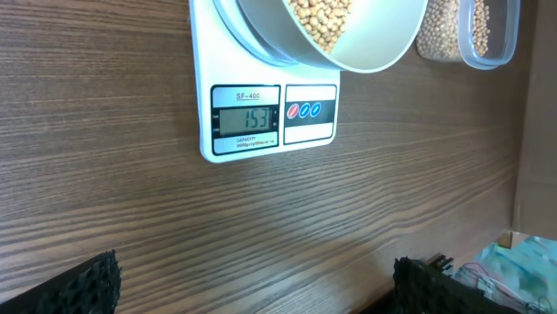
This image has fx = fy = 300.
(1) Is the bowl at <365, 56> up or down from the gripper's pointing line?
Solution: In the gripper frame, the vertical direction toward the bowl at <365, 56> is up.
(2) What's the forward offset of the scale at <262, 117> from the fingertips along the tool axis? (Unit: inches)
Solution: The along-axis distance from the fingertips to the scale at <262, 117> works out to 7.0 inches.
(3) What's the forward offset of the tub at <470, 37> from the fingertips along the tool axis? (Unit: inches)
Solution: The along-axis distance from the fingertips to the tub at <470, 37> works out to 12.1 inches.
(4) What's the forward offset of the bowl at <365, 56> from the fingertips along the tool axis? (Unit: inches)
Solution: The along-axis distance from the fingertips to the bowl at <365, 56> works out to 6.6 inches.
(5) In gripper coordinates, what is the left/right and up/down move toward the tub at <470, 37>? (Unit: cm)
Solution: Aligning the claw with the tub at <470, 37> in gripper coordinates takes 24.2 centimetres right and 5.6 centimetres up.
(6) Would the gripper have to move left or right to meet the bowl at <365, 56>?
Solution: In the photo, the bowl at <365, 56> is found to the right of the gripper.
